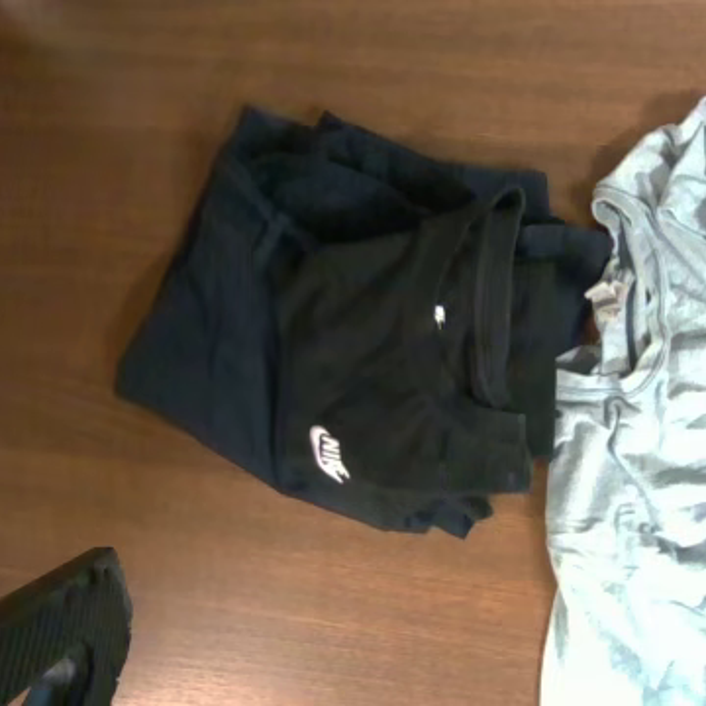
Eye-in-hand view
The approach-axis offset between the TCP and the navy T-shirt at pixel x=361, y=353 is 28.7 centimetres.
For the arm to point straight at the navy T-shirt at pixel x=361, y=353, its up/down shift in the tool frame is 10.3 centimetres down.
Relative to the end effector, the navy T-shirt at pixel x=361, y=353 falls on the left.
